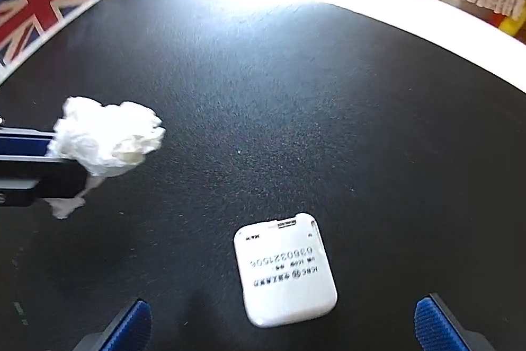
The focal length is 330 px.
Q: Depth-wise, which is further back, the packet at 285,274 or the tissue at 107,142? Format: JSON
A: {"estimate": "packet"}
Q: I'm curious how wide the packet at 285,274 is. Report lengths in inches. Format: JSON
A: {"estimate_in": 1.6}
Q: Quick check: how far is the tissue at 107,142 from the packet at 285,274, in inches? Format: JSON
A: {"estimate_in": 3.5}
